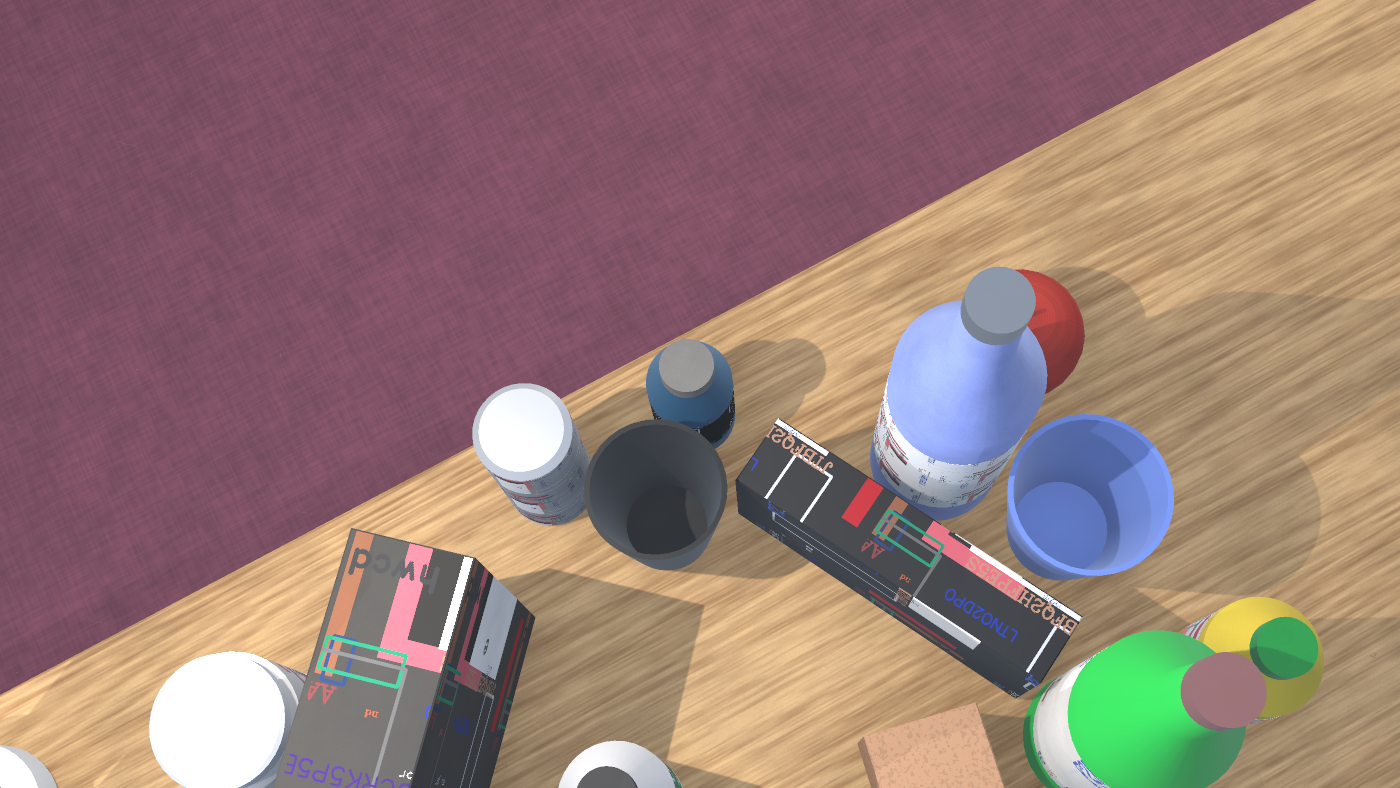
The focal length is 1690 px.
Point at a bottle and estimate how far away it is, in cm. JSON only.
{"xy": [960, 396], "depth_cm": 78.9}
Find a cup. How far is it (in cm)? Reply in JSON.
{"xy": [656, 492], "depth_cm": 100.4}
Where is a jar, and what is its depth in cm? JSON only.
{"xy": [225, 720], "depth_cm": 84.0}
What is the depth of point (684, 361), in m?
0.915
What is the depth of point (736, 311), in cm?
103.6
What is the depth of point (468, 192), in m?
1.808
